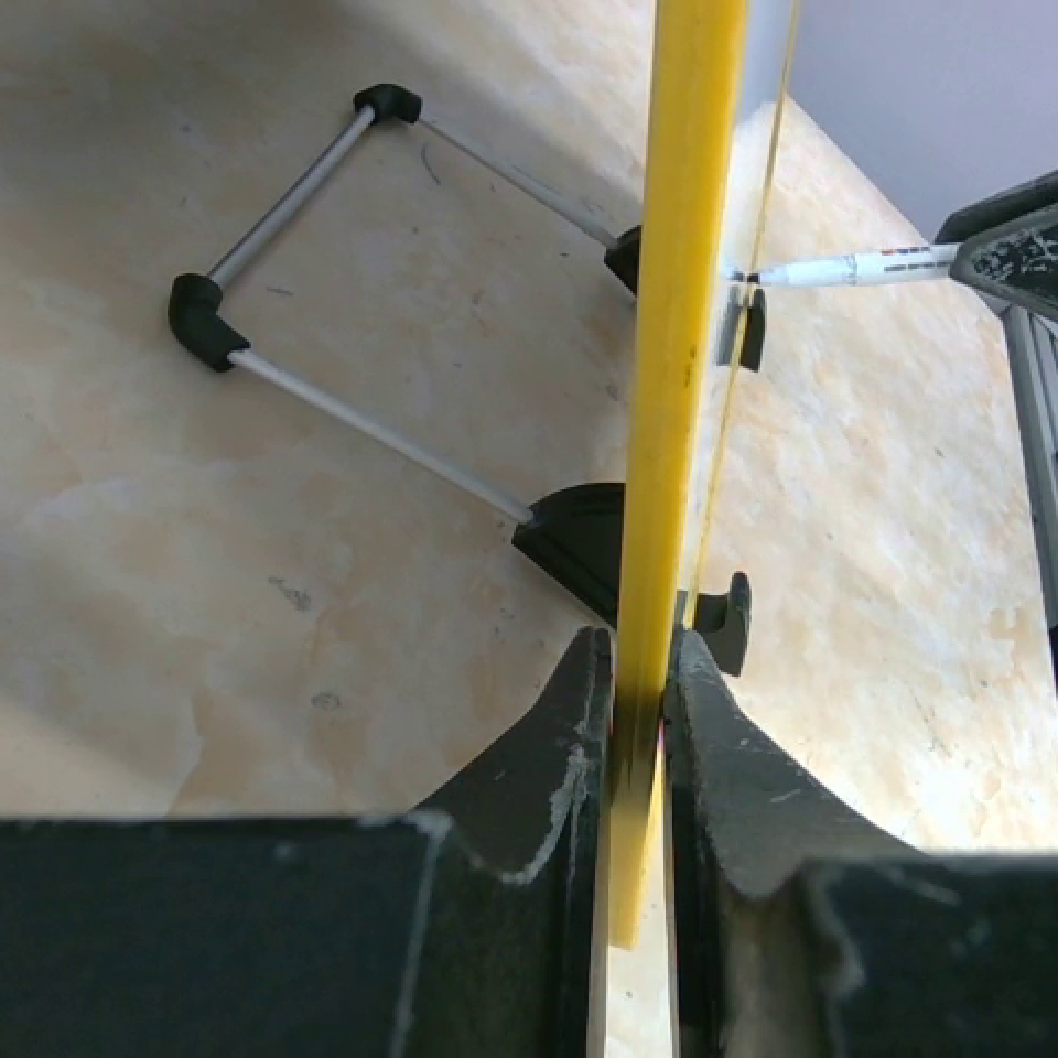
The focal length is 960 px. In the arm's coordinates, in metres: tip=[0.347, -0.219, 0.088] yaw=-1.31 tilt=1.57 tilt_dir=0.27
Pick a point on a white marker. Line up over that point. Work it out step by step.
White marker: pixel (915, 263)
Where the gripper would land: (418, 823)
Error right in the picture ≈ 0.094 m
Error up in the picture ≈ 0.170 m
Picture right, in the arm's axes = (cos(yaw), sin(yaw)) = (cos(-1.31), sin(-1.31)) = (0.258, -0.966)
Picture up, in the arm's axes = (-sin(yaw), cos(yaw)) = (0.966, 0.258)
Move = error right × picture right + error up × picture up = 0.094 × (0.258, -0.966) + 0.170 × (0.966, 0.258) = (0.188, -0.047) m
Goal = tip + move = (0.347, -0.219) + (0.188, -0.047) = (0.535, -0.266) m
Length of the move = √(0.188² + (-0.047)²) = 0.194 m
Lined up before moving (within 0.02 m)? 0.194 ≥ 0.02, so no
